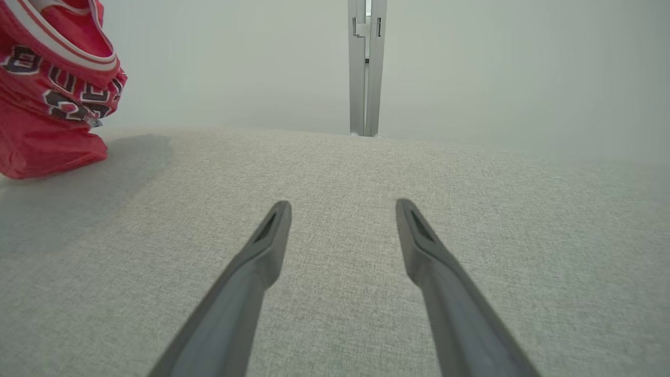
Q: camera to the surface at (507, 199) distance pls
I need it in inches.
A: 9.7 in
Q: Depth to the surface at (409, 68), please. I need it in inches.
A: 22.8 in
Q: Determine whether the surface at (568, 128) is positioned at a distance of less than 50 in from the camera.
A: yes
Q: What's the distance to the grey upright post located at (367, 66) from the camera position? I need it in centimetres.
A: 60.4 cm
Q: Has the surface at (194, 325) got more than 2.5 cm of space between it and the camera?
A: yes
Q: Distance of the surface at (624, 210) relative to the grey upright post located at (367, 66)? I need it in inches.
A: 20.4 in
